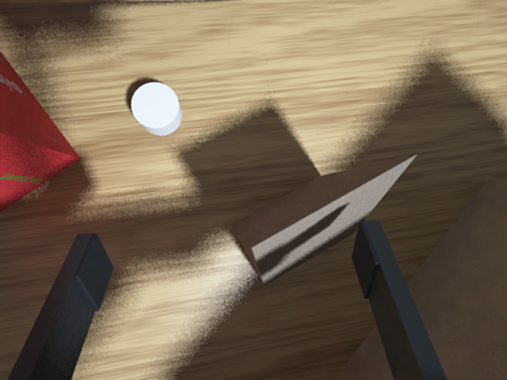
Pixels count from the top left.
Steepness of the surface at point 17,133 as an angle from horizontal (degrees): 90°
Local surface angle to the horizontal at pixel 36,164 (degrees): 90°
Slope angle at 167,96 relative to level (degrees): 0°
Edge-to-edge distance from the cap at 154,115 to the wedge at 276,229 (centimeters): 7.3 centimetres
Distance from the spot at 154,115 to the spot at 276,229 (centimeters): 11.6 centimetres
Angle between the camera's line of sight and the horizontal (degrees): 83°
